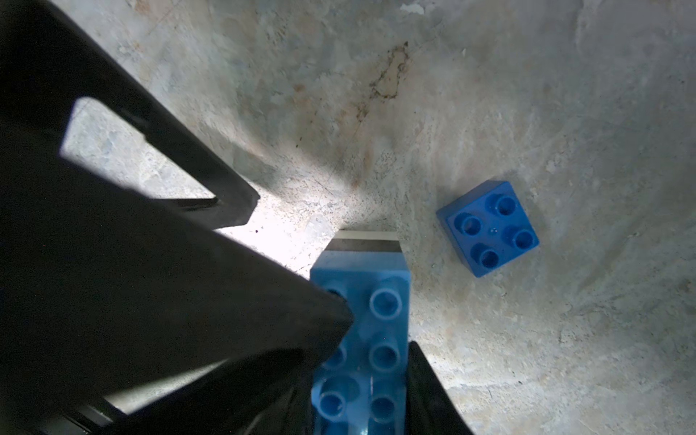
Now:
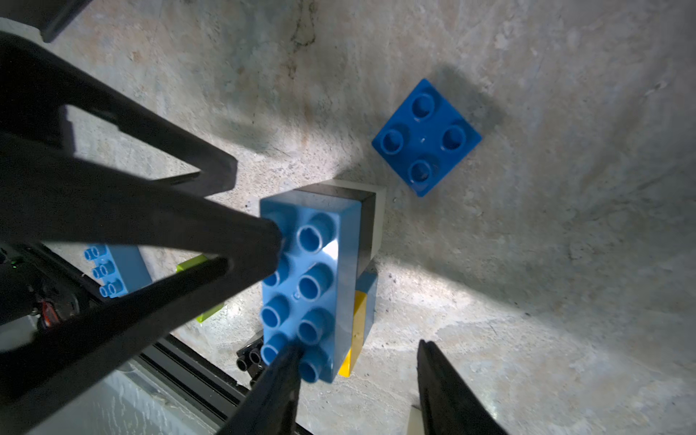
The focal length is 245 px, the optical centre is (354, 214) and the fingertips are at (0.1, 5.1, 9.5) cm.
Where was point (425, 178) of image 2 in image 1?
[493, 265]
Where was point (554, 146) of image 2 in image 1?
[568, 255]
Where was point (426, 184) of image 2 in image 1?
[490, 269]
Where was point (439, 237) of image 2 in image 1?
[465, 307]
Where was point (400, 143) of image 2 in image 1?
[479, 229]
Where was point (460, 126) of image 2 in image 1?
[531, 231]
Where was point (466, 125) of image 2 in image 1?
[533, 231]
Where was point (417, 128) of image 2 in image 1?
[495, 221]
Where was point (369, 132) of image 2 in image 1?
[426, 198]
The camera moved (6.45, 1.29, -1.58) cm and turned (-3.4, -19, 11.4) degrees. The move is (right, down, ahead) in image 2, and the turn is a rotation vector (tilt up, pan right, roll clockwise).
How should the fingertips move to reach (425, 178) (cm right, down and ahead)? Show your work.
In image 1: (493, 265)
Lens distortion: small
With the camera's turn undone = (493, 265) rotated by (3.4, 19, -11.4) degrees = (638, 217)
Shift in x = 638 - 425 = 213 px
Pixels from centre = 638 - 354 = 284 px
Depth = (focal length * move right - pixels from centre * move ahead) / shift = (245 * 6.45 - 284 * (-1.58)) / 213 = (1580.25 - (-448.72)) / 213 = 2028.97 / 213 = 9.5 cm
Right of the camera = (x - centre x) * depth / focal length = (425 - 354) * 9.5 / 245 = 2.8 cm
Down from the camera = (y - centre y) * depth / focal length = (178 - 214) * 9.5 / 245 = -1.4 cm
From the fingertips = (right, down, depth) - fingertips = (2.8, -1.4, 9.5) - (0.1, 5.1, 9.5) = (2.7, -6.5, 0.0) cm
Between the fingers? no
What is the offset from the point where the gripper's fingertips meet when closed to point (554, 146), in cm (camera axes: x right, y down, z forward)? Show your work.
In image 1: (568, 255)
Lens distortion: small
With the camera's turn undone = (568, 255) rotated by (3.4, 19, -11.4) degrees = (784, 182)
Shift in x = 784 - 554 = 230 px
Pixels from centre = 784 - 354 = 430 px
Depth = (focal length * move right - pixels from centre * move ahead) / shift = (245 * 6.45 - 430 * (-1.58)) / 230 = (1580.25 - (-679.4)) / 230 = 2259.65 / 230 = 9.8 cm
Right of the camera: about 8.0 cm
Down from the camera: about -2.5 cm
From the fingertips = (right, down, depth) - fingertips = (8.0, -2.5, 9.8) - (0.1, 5.1, 9.5) = (7.9, -7.6, 0.3) cm
Between the fingers? no
